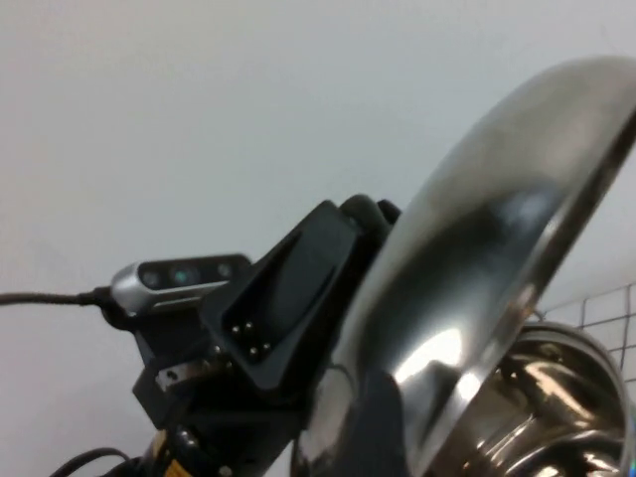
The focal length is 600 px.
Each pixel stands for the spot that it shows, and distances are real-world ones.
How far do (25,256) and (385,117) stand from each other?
1.986ft

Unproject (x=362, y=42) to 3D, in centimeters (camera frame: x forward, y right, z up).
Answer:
(48.6, 3.7, 16.8)

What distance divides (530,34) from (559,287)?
0.331 metres

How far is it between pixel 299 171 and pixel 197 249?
7.87 inches

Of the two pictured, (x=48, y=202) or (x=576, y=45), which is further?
(x=48, y=202)

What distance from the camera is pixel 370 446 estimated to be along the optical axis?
87 millimetres

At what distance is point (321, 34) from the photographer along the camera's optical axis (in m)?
0.493

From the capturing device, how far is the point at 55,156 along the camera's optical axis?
70.7 centimetres

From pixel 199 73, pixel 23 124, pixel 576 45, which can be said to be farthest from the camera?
pixel 23 124

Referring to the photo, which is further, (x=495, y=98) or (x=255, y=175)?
(x=255, y=175)

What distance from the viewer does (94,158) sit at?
0.686 m

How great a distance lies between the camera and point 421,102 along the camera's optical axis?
0.501 meters

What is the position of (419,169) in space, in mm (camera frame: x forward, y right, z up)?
(543, 93, 74)

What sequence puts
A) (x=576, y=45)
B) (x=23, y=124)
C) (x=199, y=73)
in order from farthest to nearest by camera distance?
(x=23, y=124)
(x=199, y=73)
(x=576, y=45)

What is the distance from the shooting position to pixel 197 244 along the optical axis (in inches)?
28.38

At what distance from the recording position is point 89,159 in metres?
0.690

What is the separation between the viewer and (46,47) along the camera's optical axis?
60.4cm

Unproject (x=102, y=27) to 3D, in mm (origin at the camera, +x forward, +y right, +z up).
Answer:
(564, -198, 208)

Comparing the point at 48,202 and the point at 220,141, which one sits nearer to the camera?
the point at 220,141

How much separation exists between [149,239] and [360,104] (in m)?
0.350

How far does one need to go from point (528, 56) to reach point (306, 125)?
19.8 cm

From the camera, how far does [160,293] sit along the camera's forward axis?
33.2 cm
